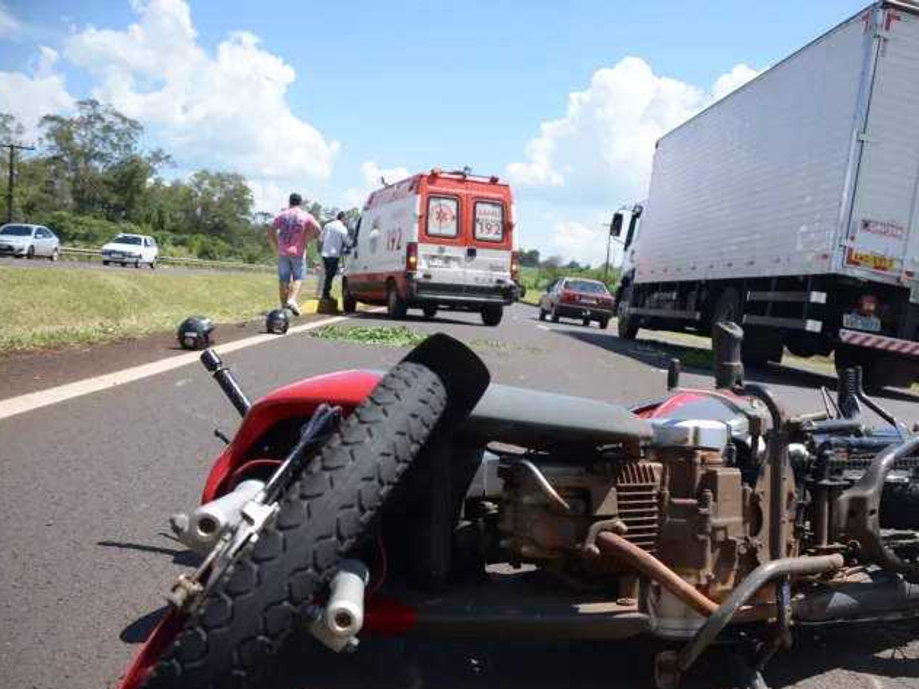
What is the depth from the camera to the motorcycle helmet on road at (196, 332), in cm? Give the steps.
Opposite edges: (177, 330), (214, 330)
Actual size across the line of sight ≈ 13.0 cm
Size in pixels = 214 − 177 = 37 px
Focal length ≈ 960 px
Depth = focal length × actual size / size in pixels = 960 × 13.0 / 37 = 337.3 cm
